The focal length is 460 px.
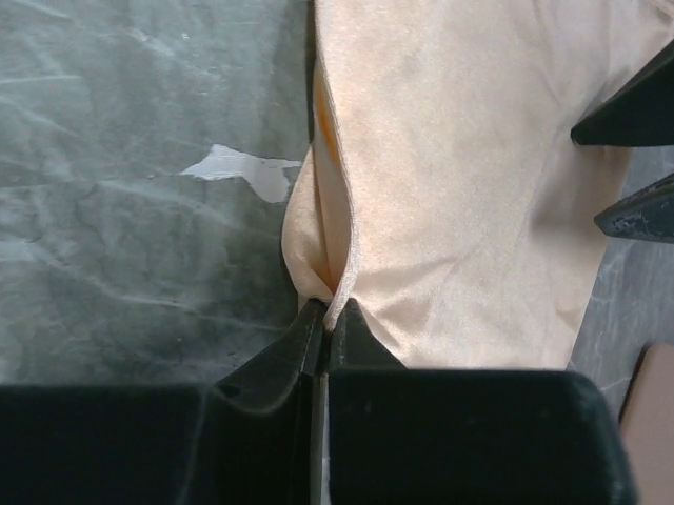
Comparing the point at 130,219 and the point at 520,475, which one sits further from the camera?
the point at 130,219

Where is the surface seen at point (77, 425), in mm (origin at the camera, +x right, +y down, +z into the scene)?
(-18, 12, 32)

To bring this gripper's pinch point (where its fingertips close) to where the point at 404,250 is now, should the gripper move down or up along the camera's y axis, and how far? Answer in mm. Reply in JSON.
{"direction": "up", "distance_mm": 19}

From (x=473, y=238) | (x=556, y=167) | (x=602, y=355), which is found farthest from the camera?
(x=602, y=355)

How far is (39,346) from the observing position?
11.3 centimetres

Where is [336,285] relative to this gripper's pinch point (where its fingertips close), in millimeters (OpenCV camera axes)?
(0, -7, 3)

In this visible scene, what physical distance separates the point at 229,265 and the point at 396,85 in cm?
8.8

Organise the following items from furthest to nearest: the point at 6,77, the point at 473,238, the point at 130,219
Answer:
the point at 473,238 > the point at 130,219 > the point at 6,77

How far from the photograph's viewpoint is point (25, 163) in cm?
10.4

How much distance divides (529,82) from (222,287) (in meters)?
0.176

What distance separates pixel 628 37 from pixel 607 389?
0.284 meters

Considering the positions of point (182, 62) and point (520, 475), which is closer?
point (520, 475)

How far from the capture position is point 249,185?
0.139 meters

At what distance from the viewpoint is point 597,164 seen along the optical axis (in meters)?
0.277

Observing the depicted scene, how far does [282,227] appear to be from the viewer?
149 mm

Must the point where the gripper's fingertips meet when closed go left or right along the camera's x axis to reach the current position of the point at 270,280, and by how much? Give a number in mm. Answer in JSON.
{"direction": "left", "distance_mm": 21}

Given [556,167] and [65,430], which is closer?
[65,430]

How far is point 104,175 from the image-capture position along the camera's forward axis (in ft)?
0.374

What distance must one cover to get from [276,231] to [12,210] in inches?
2.73

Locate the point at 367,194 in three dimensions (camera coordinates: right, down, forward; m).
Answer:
(0.011, -0.021, 0.162)

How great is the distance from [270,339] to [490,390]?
0.421 ft

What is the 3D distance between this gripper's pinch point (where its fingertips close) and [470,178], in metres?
0.093

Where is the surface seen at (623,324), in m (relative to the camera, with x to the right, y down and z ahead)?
(0.246, 0.062, 0.381)

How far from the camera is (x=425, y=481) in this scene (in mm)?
29

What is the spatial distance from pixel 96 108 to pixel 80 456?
101mm

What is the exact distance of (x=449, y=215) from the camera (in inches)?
7.64

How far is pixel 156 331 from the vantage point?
13.0 cm
